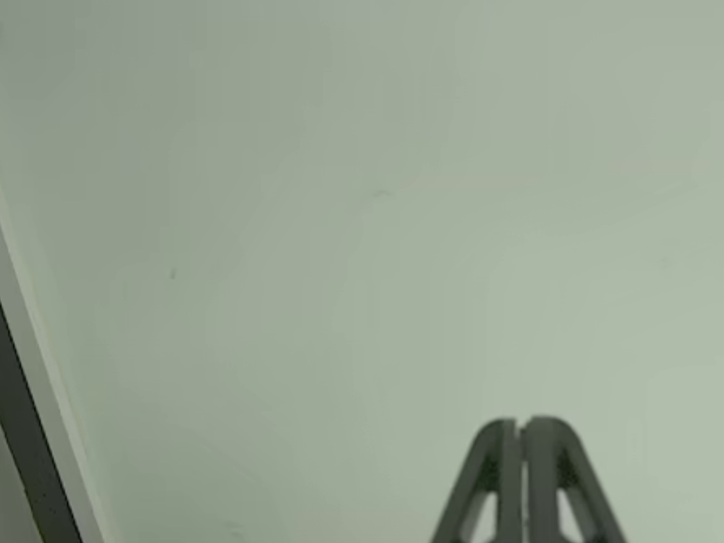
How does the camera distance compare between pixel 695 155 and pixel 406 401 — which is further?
pixel 406 401

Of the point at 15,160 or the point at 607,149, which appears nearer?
the point at 607,149

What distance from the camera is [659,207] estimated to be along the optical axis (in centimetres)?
61.6

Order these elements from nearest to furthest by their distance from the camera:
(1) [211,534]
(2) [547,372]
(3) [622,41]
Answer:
(3) [622,41] → (2) [547,372] → (1) [211,534]

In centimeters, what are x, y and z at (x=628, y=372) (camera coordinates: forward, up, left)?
(67.3, -8.8, -23.5)

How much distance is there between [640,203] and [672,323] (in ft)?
0.37

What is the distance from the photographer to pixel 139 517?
836 millimetres

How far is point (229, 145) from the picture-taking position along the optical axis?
0.67 meters

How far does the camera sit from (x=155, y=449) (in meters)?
0.80

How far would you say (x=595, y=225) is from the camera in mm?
632

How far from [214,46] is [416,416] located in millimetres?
348

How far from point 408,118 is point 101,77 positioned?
236mm

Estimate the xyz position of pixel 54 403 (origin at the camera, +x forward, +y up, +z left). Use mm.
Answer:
(785, -126, 282)

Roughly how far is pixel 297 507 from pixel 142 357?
207 mm

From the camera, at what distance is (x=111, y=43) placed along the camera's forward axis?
0.66m

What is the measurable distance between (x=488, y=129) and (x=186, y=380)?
0.36 m

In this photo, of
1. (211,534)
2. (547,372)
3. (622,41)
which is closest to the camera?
(622,41)

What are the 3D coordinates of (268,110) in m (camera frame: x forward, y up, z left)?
(0.652, 0.121, 0.068)

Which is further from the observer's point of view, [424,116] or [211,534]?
[211,534]

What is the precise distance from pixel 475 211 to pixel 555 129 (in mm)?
90

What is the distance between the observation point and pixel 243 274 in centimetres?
70.8

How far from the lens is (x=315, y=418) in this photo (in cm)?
75.0

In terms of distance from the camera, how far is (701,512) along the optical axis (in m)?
0.71
